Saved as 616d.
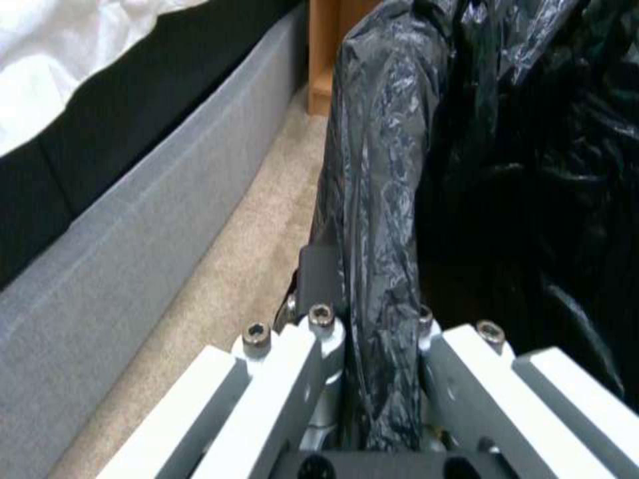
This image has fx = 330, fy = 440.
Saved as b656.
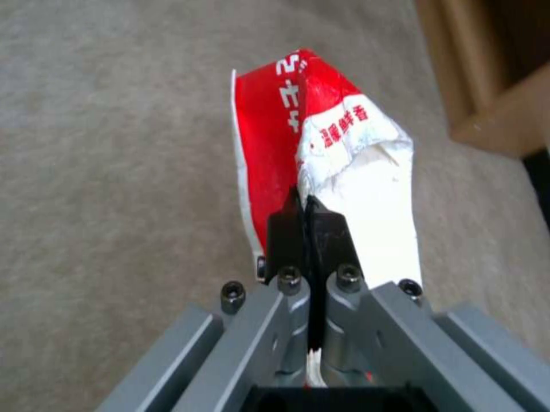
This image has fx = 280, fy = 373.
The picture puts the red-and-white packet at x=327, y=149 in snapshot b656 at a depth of 14.1 cm.
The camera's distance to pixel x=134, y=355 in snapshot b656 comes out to 19.4 cm.
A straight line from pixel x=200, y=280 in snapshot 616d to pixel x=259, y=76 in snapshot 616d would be 35.6 cm long.
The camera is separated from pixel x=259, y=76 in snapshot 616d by 70.6 cm.
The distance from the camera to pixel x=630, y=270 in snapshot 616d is 17.3 cm.
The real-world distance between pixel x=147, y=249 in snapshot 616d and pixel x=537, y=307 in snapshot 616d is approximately 46.7 cm.
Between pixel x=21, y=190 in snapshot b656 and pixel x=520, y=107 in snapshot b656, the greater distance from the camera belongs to pixel x=520, y=107 in snapshot b656.
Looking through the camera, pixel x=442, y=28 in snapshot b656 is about 56.7 cm away.
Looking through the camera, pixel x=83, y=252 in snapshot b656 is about 19.5 cm away.
